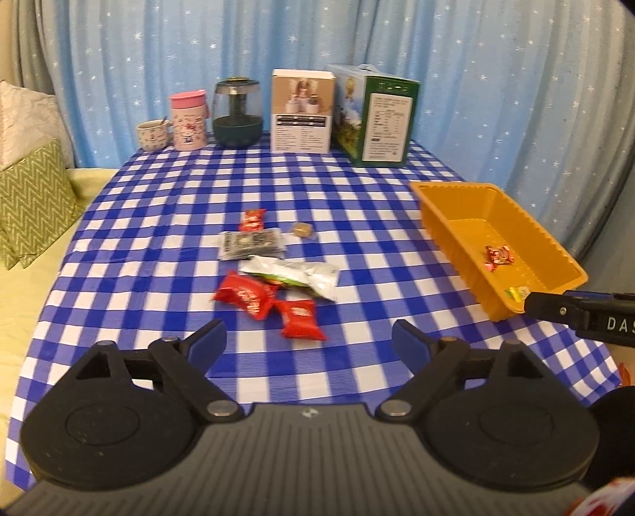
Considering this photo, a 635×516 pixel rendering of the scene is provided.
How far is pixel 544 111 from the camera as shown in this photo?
714 millimetres

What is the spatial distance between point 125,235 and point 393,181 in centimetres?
50.6

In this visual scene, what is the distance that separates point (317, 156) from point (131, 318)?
514mm

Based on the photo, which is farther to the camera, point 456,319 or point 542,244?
point 542,244

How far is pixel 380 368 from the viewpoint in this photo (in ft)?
0.900

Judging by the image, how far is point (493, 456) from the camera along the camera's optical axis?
3.8 cm

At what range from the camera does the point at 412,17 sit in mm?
593

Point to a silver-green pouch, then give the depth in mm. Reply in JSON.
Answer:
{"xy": [298, 276], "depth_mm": 338}

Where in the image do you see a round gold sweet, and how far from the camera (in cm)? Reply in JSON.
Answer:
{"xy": [303, 229], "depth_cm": 42.3}

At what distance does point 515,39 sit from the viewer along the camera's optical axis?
59.7 cm

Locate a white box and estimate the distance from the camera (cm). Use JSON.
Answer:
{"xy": [302, 111], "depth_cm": 60.0}

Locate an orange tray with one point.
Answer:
(449, 222)

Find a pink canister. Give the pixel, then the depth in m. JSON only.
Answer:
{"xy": [189, 119], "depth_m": 0.610}

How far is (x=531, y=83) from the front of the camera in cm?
69.0

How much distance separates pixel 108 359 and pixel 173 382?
2.7cm

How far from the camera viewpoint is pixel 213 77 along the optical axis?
0.807 metres

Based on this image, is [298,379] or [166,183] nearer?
[298,379]

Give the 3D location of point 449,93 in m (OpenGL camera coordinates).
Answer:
(0.453, 0.510, -0.780)

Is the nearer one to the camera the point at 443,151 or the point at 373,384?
the point at 373,384

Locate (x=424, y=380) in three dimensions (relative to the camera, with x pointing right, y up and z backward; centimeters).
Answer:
(3.1, -3.5, -7.0)

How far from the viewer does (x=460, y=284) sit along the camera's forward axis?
0.371 m

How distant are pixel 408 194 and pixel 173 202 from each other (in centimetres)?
43.0

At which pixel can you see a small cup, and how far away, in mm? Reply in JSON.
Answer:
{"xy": [153, 135], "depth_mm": 615}
